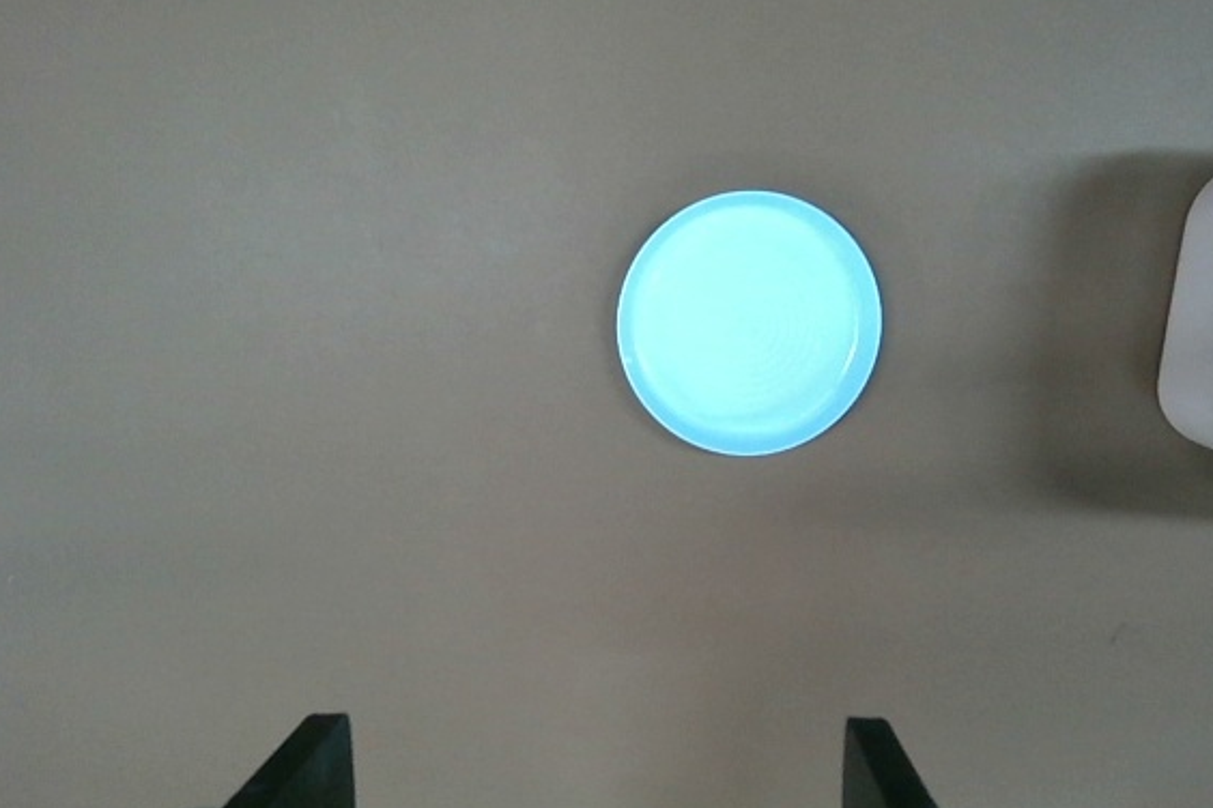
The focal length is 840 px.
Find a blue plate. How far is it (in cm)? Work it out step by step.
Location: (751, 301)
Edge pixels: (618, 323), (880, 323)
Span in the image = 880 - 618 = 262 px
Real span ≈ 18.5 cm
Distance from the camera = focal length × real span / span in the image = 840 × 18.5 / 262 = 59.3 cm
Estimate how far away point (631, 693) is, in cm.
66.7
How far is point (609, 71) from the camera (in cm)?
57.5
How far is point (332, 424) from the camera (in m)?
0.634
